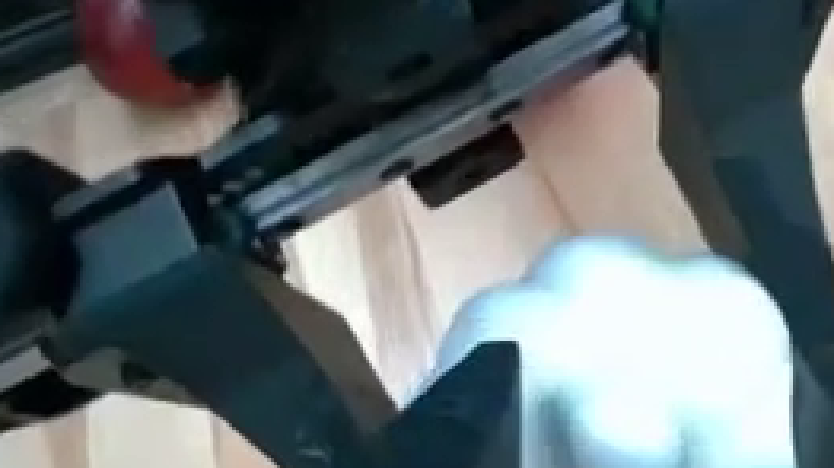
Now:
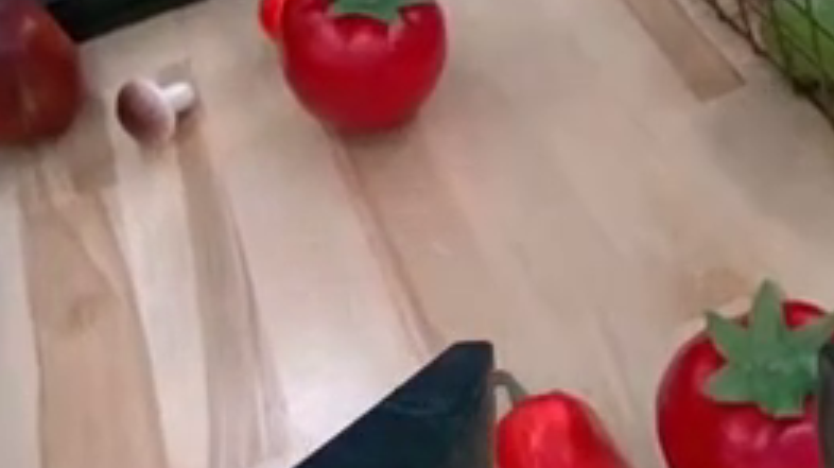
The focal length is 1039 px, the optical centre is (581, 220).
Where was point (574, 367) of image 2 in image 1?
hidden
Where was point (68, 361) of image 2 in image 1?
hidden
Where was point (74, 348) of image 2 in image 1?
hidden
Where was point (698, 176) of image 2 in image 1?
out of view
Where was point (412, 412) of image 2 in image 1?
on the gripper
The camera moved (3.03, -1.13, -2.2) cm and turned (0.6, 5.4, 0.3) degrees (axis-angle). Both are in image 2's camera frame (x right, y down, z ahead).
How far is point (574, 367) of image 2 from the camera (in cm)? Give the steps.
Same point in image 1: hidden, so can't triangulate
Estimated depth ≈ 36.2 cm
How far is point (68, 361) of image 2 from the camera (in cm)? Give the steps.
Same point in image 1: hidden, so can't triangulate
Estimated depth ≈ 39.2 cm
